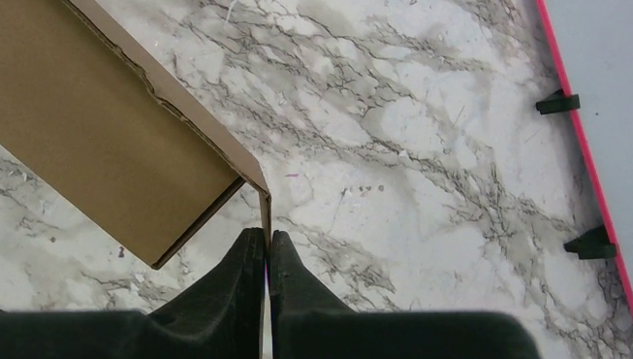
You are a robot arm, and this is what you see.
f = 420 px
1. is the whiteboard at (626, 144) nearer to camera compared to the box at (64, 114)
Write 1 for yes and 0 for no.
0
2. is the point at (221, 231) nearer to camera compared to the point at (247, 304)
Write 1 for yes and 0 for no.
0
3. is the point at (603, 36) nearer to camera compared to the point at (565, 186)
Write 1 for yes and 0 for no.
1
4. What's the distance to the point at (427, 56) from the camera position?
38.6 cm
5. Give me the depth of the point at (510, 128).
41.8 cm
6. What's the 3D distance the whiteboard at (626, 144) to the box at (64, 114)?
43.9 cm
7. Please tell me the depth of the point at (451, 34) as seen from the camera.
38.9 cm
